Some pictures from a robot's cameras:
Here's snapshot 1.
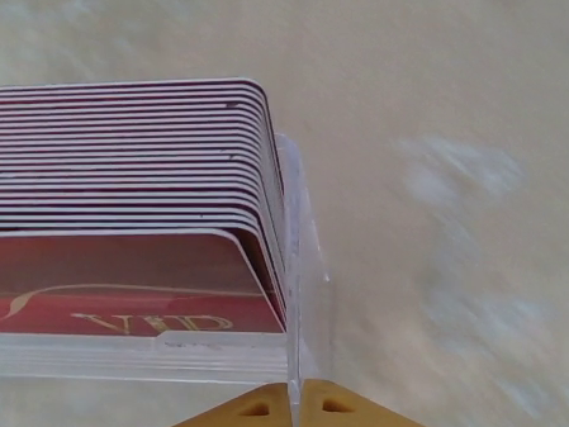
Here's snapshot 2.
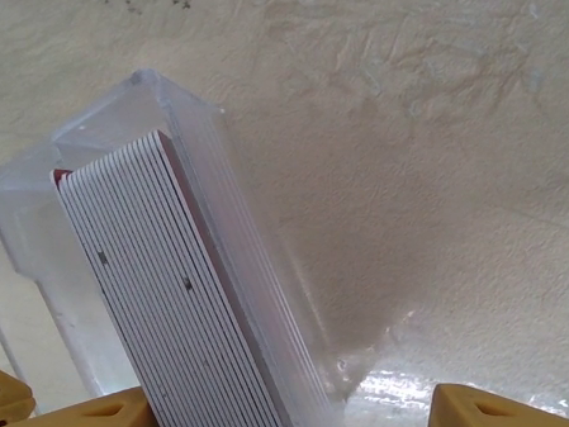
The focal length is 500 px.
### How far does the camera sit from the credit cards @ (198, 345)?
Somewhere near 8 cm.

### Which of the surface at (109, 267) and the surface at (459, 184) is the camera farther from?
It would be the surface at (459, 184).

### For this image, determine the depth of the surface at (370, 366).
Estimated at 15 cm.

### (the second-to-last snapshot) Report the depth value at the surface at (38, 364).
15 cm, roughly.

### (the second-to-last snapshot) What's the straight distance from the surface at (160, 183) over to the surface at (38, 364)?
~11 cm

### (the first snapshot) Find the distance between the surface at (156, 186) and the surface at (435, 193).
Around 9 cm.

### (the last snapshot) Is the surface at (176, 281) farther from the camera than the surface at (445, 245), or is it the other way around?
The surface at (445, 245) is further.

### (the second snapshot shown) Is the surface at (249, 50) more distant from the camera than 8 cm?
yes

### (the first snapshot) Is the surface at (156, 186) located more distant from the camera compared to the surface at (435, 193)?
no

